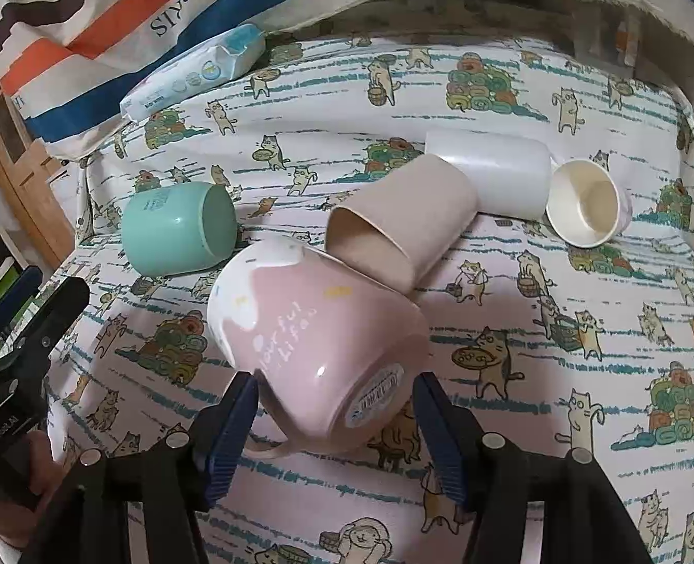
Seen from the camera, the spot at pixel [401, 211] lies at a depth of 20.1 centimetres.
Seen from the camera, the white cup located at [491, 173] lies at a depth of 23.4 centimetres.
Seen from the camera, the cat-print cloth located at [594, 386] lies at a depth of 14.8 centimetres.
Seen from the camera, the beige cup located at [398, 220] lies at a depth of 19.8 centimetres.
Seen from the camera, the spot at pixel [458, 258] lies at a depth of 24.6 centimetres.
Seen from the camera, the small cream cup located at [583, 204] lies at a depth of 25.1 centimetres.
